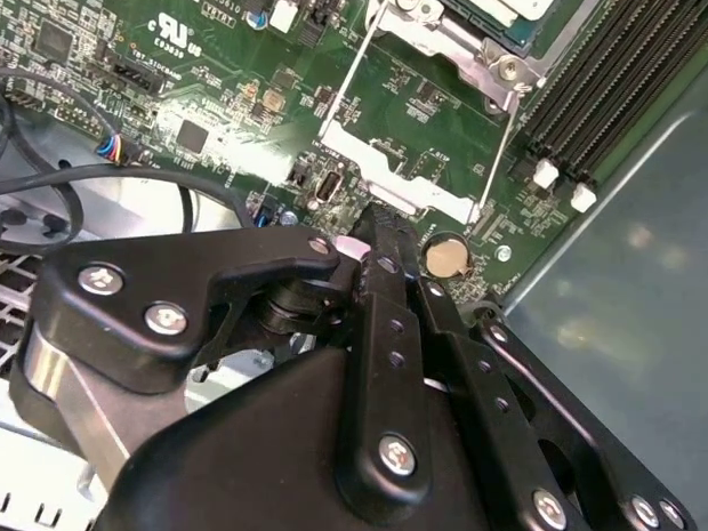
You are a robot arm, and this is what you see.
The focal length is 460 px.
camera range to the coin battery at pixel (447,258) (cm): 20.9
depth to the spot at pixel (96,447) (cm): 6.4
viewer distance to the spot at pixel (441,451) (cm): 7.6
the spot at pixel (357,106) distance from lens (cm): 18.2
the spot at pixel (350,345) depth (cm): 9.3
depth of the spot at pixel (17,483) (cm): 16.6
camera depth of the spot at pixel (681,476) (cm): 25.3
